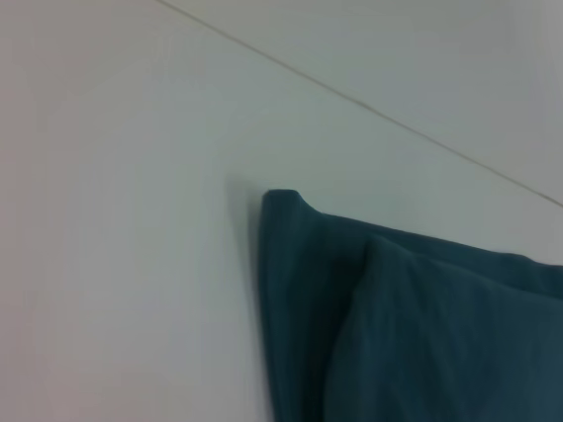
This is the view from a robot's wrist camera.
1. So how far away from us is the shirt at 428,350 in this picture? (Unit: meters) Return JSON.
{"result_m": 0.248}
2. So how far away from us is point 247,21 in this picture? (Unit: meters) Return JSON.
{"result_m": 0.310}
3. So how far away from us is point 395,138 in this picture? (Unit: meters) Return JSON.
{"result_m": 0.328}
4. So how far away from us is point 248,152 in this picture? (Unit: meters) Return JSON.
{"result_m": 0.261}
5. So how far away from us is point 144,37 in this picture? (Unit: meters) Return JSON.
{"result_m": 0.263}
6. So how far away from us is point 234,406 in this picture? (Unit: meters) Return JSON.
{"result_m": 0.195}
